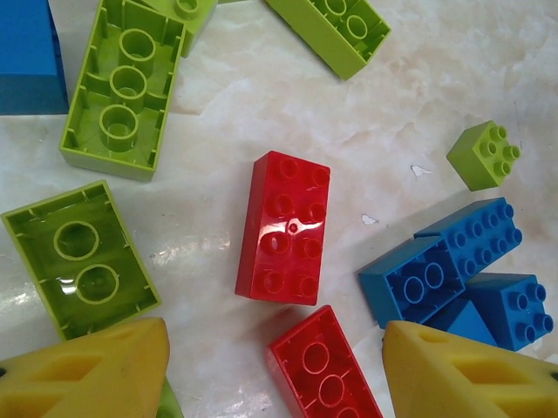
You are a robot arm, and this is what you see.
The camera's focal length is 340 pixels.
As the camera sees it, are both 'the gripper isn't left of the blue lego located at (413, 280)' and 'the blue lego located at (413, 280) isn't right of the gripper' true? -> No.
To set a block down between the lime square lego located at (483, 157) and the red lego located at (288, 205) in the image, which side of the red lego located at (288, 205) should it go on, left or right? -> Right.
In pixel coordinates with the origin at the top-left and y increasing downward, which has the smaller y value: the blue lego located at (413, 280) or the lime square lego located at (483, 157)? -> The lime square lego.
Would an arrow drawn from the gripper pointing away from the blue lego located at (413, 280) aim to the left or right? -> Left.
